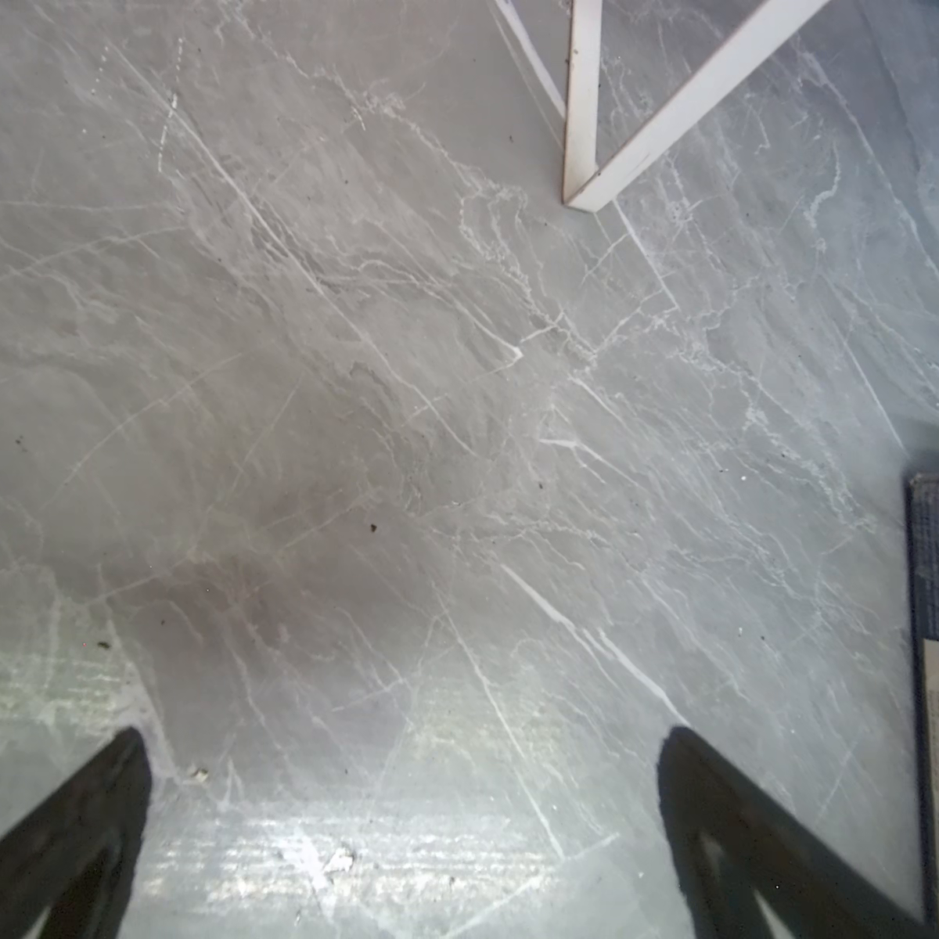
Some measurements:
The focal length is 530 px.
From the end effector fingertips to the thin shelf leg located at (x=581, y=98) it is 211 mm.
